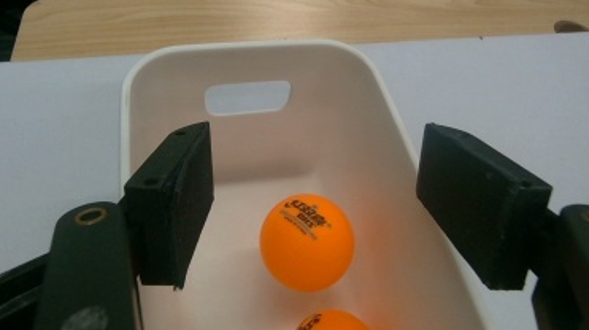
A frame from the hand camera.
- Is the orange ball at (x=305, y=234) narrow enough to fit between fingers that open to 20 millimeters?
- Nope
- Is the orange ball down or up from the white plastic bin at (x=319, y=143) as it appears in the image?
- Down
